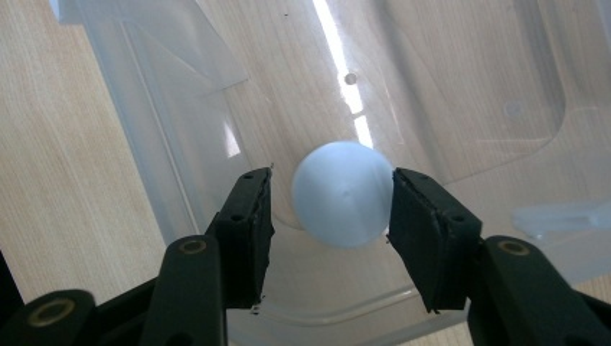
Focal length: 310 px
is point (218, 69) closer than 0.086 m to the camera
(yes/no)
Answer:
no
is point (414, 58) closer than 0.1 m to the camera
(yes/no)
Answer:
no
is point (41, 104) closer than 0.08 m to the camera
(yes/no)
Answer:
no
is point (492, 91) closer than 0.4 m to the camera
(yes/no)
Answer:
yes
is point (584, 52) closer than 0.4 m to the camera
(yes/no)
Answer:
yes
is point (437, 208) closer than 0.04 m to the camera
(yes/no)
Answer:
no
